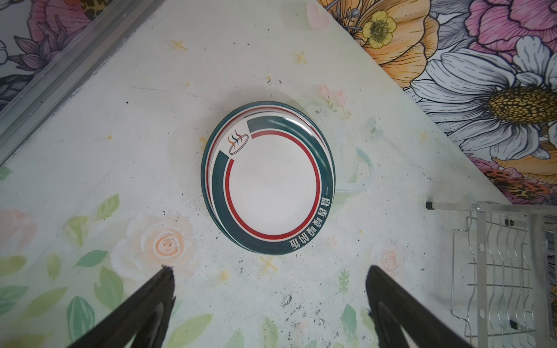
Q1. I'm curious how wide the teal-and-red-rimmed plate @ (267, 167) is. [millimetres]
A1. 194 millimetres

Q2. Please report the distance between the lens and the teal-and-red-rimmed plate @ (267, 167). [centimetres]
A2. 29.5 centimetres

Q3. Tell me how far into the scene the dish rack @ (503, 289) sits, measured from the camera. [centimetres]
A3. 48.1 centimetres

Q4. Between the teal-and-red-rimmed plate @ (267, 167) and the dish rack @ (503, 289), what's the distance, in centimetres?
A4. 66.6 centimetres

